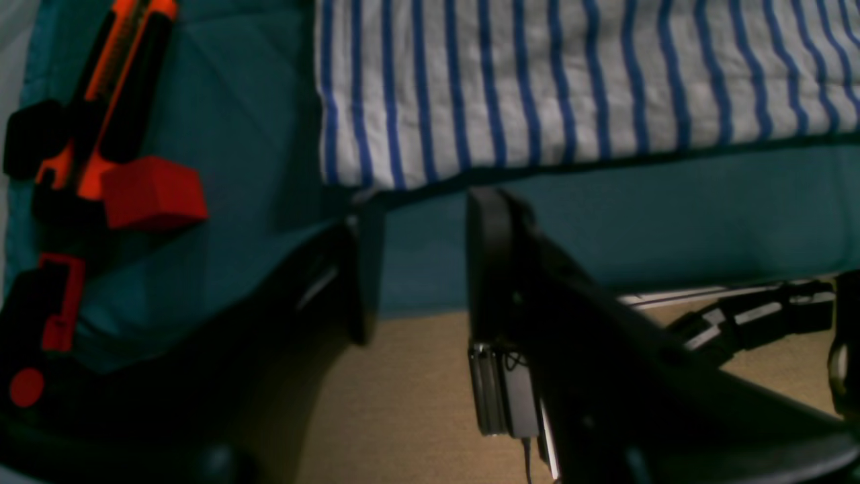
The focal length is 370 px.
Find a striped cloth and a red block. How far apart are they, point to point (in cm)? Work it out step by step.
Striped cloth: pixel (467, 85), depth ≈ 19.4 cm
Red block: pixel (150, 187), depth ≈ 18.2 cm
Difference across the image ≈ 17.0 cm
Depth difference = 19.4 - 18.2 = 1.2 cm
Straight-line distance = √(difference across the image² + depth difference²) = √(17.0² + 1.2²) = 17.0 cm
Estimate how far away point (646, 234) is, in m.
0.18
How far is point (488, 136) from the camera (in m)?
0.19
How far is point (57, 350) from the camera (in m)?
0.21
